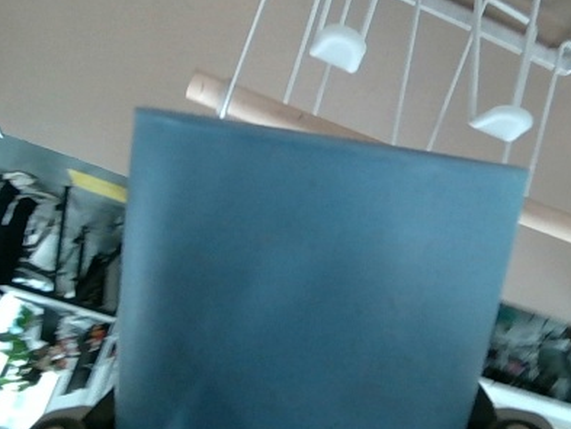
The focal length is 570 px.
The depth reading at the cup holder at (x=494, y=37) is 39.0 centimetres.
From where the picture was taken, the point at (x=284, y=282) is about 9.8 centimetres away.
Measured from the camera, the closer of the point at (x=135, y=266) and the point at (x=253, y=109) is the point at (x=135, y=266).
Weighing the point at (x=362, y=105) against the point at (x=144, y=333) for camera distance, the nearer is the point at (x=144, y=333).
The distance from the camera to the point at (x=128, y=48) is 57.5 centimetres.
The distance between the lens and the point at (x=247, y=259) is 9.7 centimetres.
